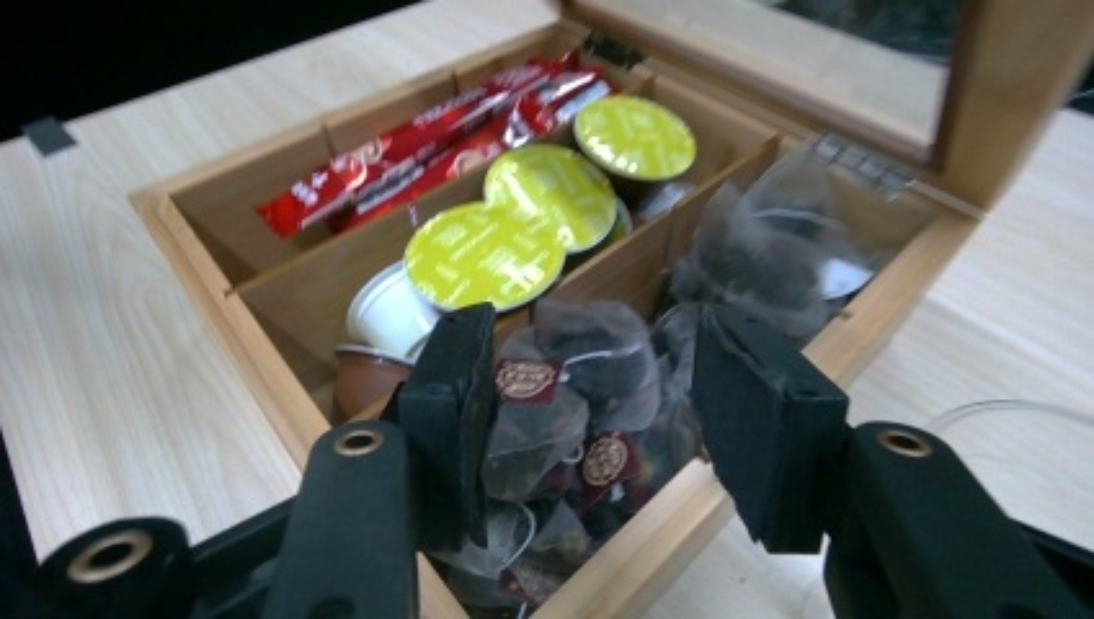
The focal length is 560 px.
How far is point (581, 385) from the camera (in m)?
0.181
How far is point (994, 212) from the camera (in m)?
0.317
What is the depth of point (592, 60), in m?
0.285
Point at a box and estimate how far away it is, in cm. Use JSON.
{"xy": [272, 287], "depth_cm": 18.9}
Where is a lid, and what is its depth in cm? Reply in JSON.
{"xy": [483, 254], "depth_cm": 18.2}
